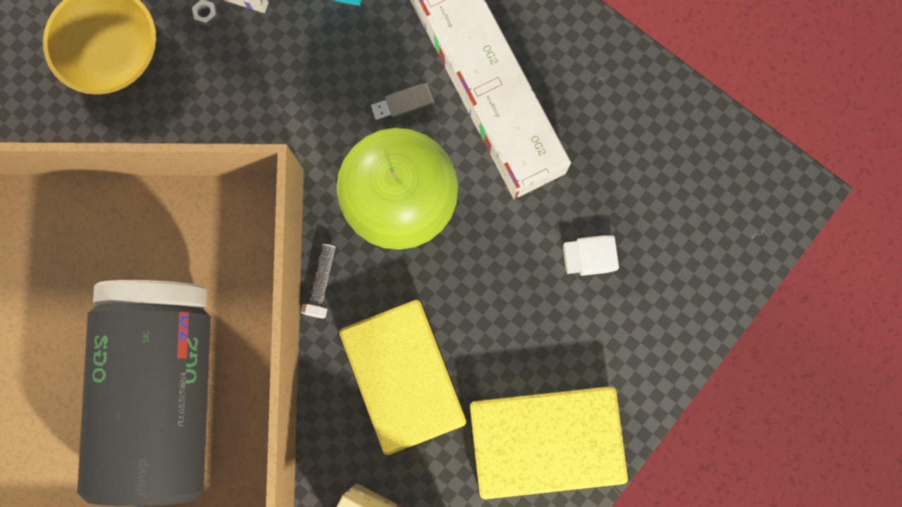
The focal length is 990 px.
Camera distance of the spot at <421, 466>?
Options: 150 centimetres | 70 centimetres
70 centimetres
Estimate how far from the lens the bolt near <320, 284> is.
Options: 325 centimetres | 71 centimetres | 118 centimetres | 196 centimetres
71 centimetres
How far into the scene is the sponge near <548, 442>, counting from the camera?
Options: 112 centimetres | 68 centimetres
68 centimetres
